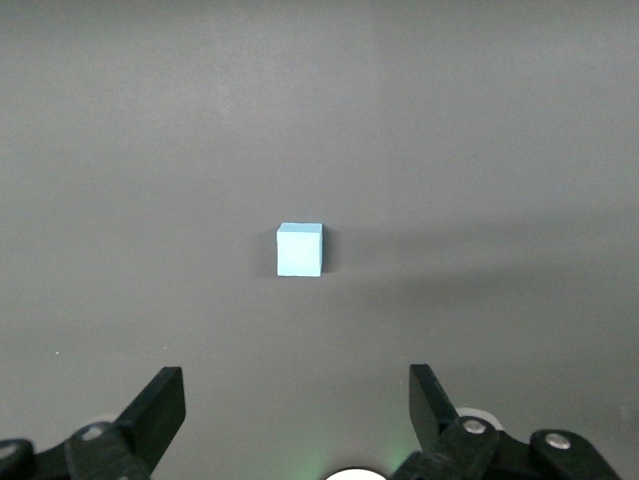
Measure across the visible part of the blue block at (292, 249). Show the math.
Real size: about 6.2 cm
Edges: (277, 249), (322, 249)
Size in the image = 322 - 277 = 45 px
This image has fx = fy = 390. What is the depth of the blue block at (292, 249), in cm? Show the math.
Distance from the camera = focal length * real size / size in the image = 390 * 6.2 / 45 = 53.7 cm
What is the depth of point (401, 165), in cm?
54.8
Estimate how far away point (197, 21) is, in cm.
51.3
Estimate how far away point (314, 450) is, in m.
0.671
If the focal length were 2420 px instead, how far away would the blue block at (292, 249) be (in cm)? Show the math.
Distance from the camera = focal length * real size / size in the image = 2420 * 6.2 / 45 = 333.4 cm
